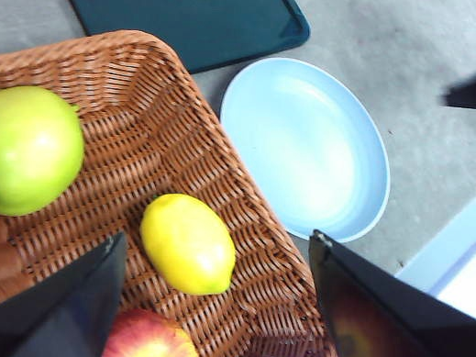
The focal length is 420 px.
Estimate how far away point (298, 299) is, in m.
0.309
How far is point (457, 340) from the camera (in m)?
0.065
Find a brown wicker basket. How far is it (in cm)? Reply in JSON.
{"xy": [155, 139], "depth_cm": 35.3}
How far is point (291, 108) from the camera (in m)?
0.457
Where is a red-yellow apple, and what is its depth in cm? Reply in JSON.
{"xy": [148, 348], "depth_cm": 22.6}
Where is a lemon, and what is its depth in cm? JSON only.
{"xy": [188, 243], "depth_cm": 27.3}
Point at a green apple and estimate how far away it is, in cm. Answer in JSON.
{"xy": [16, 146], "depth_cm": 23.9}
